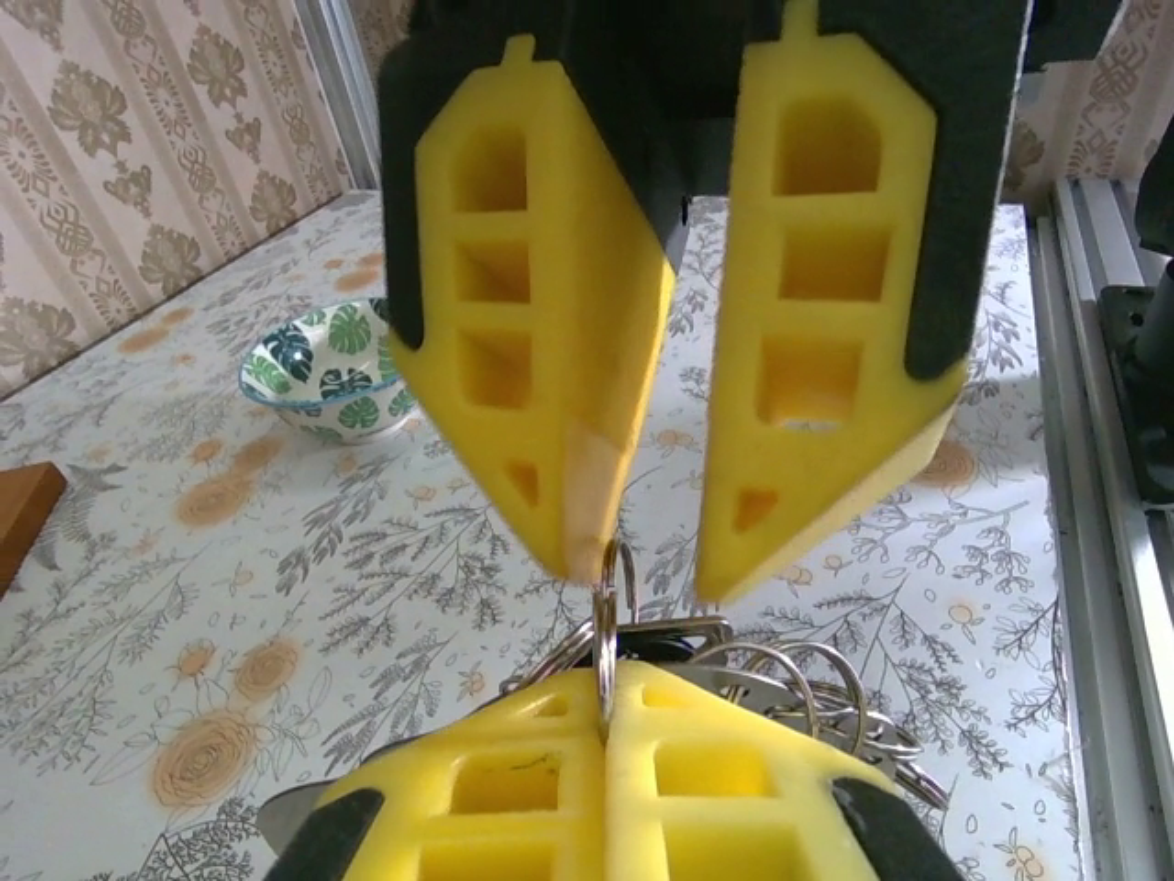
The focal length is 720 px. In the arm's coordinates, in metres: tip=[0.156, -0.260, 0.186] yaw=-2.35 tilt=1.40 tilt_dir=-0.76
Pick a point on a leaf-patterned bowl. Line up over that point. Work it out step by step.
Leaf-patterned bowl: at (323, 371)
Where the gripper would land: below the image
Offset right in the image ~ -0.200 m
Offset up in the image ~ 0.352 m
Image right, in the arm's axes = (cos(yaw), sin(yaw)) = (cos(-2.35), sin(-2.35)) = (-0.703, -0.711)
Image up, in the arm's axes = (-sin(yaw), cos(yaw)) = (0.711, -0.703)
Move = offset right * image right + offset up * image up = -0.200 * (-0.703, -0.711) + 0.352 * (0.711, -0.703) = (0.391, -0.105) m
Goal = tip + move = (0.156, -0.260) + (0.391, -0.105) = (0.547, -0.365) m
Length of the move = sqrt(0.391**2 + (-0.105)**2) = 0.405 m
Lined up before the move (within 0.02 m)? 0.405 >= 0.02, so no
